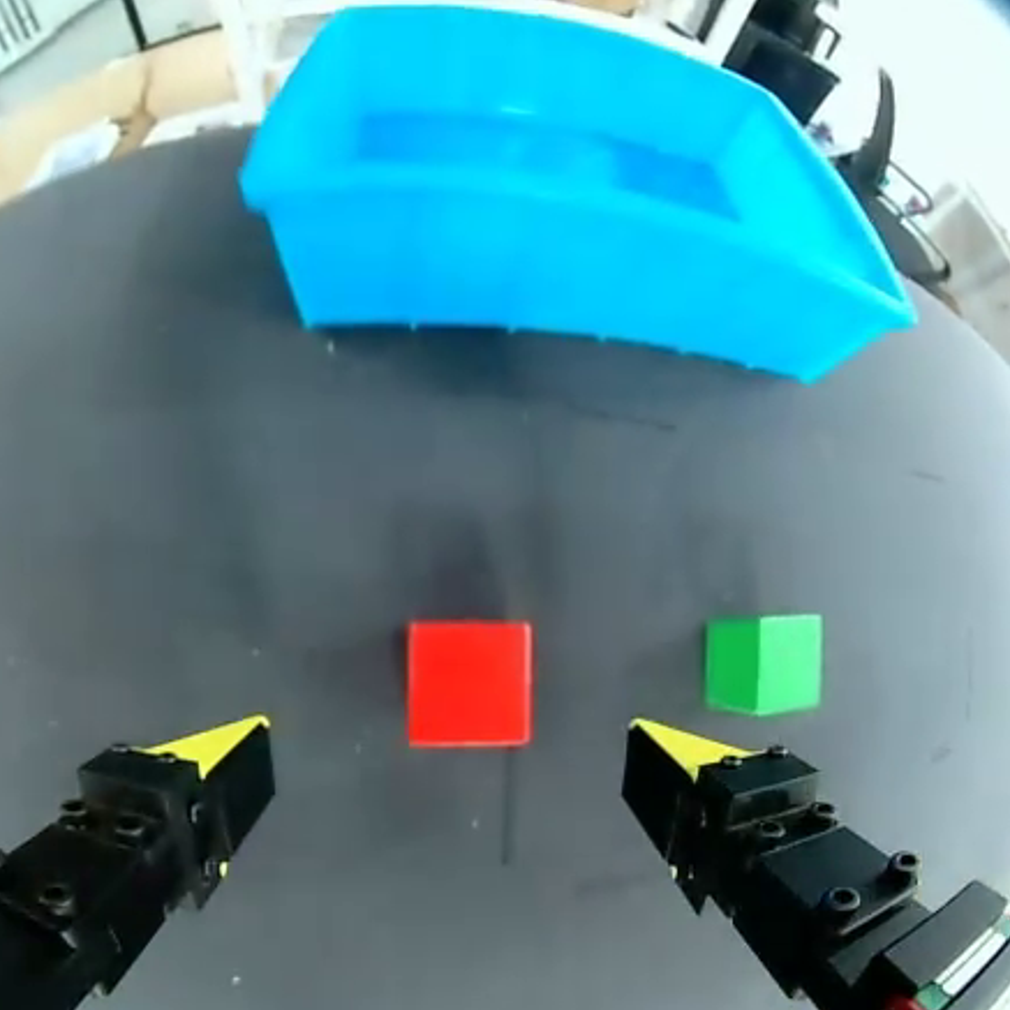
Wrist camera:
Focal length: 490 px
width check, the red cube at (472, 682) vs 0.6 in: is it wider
Yes

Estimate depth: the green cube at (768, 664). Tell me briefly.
About 4.7 in.

